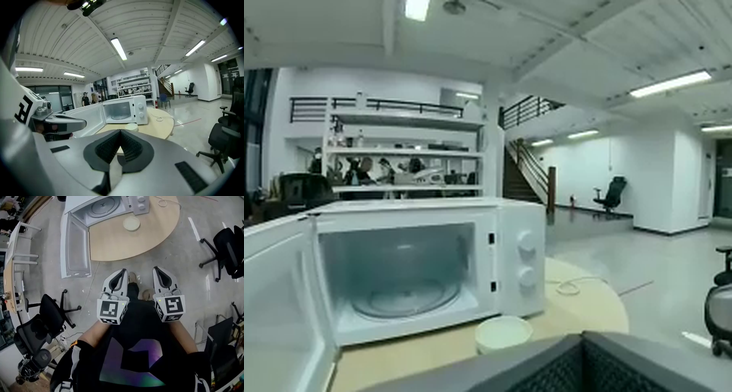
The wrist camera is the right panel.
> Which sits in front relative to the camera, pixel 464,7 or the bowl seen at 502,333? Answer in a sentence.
In this photo, of pixel 464,7 and the bowl seen at 502,333, the one closer to the camera is the bowl seen at 502,333.
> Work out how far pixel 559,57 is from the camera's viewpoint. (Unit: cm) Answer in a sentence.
Pixel 559,57 sits 298.7 cm from the camera.
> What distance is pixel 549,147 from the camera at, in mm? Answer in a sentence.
Relative to the camera, pixel 549,147 sits at a depth of 6830 mm.
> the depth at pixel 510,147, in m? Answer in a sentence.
From the lens, pixel 510,147 is about 6.523 m away.
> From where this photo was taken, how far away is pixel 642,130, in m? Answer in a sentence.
The estimated depth of pixel 642,130 from the camera is 4.717 m.
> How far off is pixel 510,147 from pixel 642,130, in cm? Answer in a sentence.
The segment joining pixel 642,130 and pixel 510,147 has a length of 338.5 cm.
